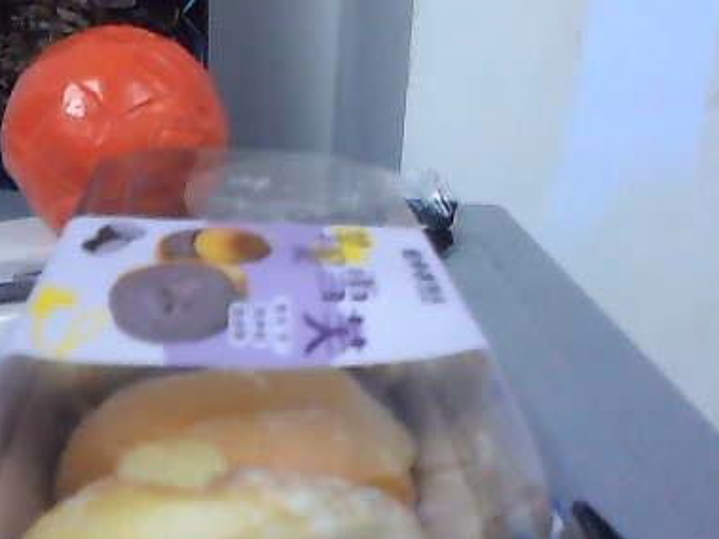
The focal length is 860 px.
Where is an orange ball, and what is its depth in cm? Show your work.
Pixel: (112, 90)
Endpoints: (4, 163), (198, 63)
Size in pixels = √((198 - 4)² + (163 - 63)²) = 218 px
Real size ≈ 7.5 cm
Distance = focal length · real size / size in pixels = 860 · 7.5 / 218 = 29.6 cm
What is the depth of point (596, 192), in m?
0.55
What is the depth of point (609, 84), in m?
0.53
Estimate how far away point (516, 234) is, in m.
0.35
